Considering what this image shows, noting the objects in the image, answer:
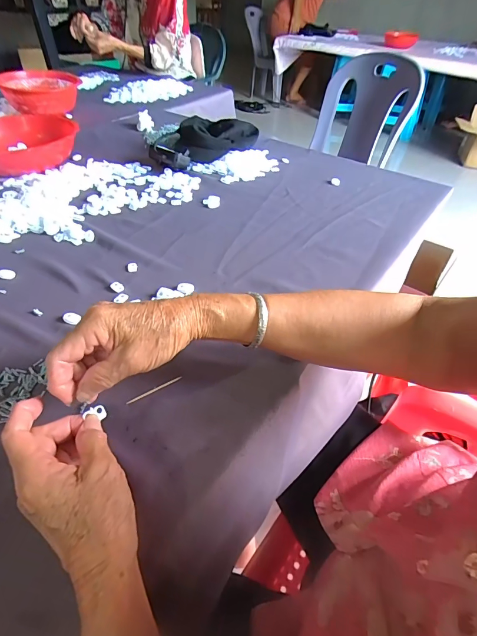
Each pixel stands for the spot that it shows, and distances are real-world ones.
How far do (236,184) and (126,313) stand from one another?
54.2cm

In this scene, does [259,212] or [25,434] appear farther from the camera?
[259,212]

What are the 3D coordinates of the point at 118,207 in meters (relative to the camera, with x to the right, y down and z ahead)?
(-0.222, -0.203, 0.642)

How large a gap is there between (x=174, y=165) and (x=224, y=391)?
56.3 cm

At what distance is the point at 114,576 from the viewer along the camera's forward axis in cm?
21.4

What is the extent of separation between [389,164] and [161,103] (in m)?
1.654

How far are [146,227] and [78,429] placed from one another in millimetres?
387

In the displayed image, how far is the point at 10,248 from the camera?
1.779 ft

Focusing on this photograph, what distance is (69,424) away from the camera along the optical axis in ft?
0.945

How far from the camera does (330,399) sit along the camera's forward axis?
1.388ft

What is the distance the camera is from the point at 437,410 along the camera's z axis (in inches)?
15.57

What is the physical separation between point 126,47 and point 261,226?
127.9 cm

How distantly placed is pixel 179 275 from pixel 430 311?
0.328m

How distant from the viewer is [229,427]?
34.1cm

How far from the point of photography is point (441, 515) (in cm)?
25.6

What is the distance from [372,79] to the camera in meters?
1.294

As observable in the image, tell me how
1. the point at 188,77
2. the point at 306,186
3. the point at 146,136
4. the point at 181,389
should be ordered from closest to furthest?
the point at 181,389
the point at 306,186
the point at 146,136
the point at 188,77

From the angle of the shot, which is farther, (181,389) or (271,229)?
(271,229)

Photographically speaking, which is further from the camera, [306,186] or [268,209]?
[306,186]

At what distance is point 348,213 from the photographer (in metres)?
0.656

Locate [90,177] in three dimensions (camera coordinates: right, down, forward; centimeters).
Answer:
(-30.5, -29.0, 72.0)

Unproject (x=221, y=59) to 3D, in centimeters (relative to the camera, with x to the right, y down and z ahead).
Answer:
(-7.4, -114.7, 154.4)

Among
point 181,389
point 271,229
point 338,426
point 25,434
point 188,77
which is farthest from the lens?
point 188,77
